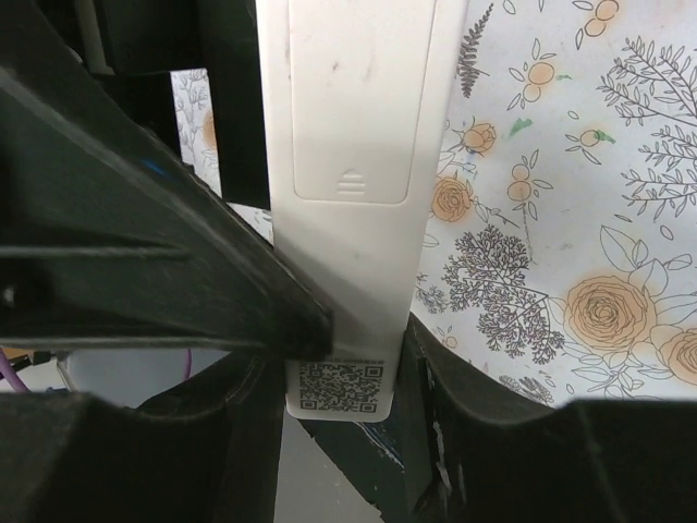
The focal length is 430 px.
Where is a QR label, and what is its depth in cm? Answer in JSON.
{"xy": [346, 387], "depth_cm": 13.2}
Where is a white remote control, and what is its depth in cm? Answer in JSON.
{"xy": [356, 71], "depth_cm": 7.6}
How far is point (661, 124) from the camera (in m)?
0.19
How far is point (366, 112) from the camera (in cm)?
8.0
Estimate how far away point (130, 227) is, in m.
0.09
